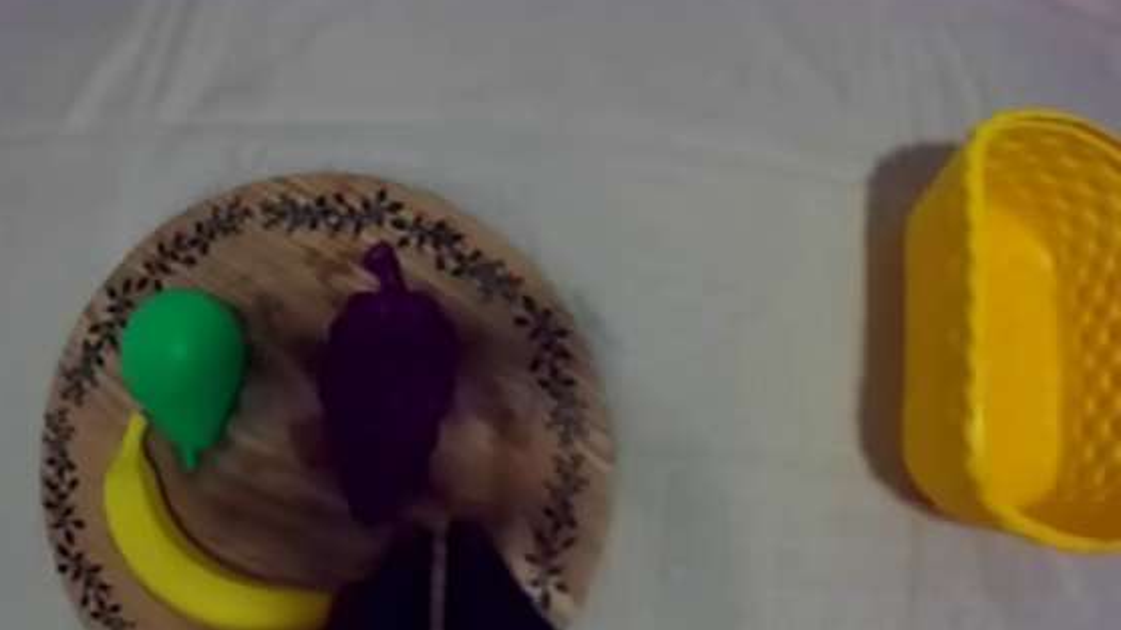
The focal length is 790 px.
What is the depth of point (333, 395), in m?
0.352
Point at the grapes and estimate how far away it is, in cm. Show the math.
Pixel: (389, 393)
Edge pixels: (353, 515), (408, 290)
Span in pixels = √((408 - 353)² + (515 - 290)²) = 232 px
Actual span ≈ 11.0 cm
Distance from the camera = focal length · actual span / span in pixels = 790 · 11.0 / 232 = 37.5 cm
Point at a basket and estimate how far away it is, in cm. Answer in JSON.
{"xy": [1007, 353], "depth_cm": 38.9}
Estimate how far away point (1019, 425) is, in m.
0.383
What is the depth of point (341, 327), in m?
0.356
